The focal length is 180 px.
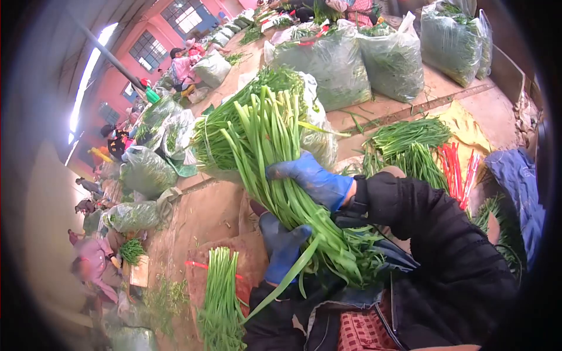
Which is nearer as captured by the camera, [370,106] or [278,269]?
[278,269]

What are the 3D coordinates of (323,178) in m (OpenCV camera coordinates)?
(0.073, 0.021, 0.275)

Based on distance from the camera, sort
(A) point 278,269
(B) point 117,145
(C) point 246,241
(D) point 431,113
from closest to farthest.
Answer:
(A) point 278,269 < (C) point 246,241 < (D) point 431,113 < (B) point 117,145

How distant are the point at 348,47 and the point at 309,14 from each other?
172.4 cm

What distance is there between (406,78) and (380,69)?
18.7 centimetres

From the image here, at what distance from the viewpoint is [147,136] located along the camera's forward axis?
6.732 ft

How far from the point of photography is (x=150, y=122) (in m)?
2.14

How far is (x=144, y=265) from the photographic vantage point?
4.031ft

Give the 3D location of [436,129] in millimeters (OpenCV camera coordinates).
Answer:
(913, -205, 707)

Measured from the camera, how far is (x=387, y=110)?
995 millimetres

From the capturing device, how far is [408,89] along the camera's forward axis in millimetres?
861

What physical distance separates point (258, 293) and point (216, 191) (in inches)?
45.55

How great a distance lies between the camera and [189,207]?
4.553 ft

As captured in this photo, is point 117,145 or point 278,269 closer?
point 278,269

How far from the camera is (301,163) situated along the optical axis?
28.1 centimetres

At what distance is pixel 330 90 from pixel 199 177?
127.3 centimetres

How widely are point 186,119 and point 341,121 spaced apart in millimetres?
1672

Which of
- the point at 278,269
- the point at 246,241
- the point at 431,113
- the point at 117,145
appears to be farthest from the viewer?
the point at 117,145

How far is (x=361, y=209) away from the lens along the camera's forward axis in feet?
0.85

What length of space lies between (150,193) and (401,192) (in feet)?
5.95

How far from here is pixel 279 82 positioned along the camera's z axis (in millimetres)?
564

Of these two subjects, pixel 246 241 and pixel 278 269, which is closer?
pixel 278 269

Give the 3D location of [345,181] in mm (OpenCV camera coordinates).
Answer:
(109, 26, 268)
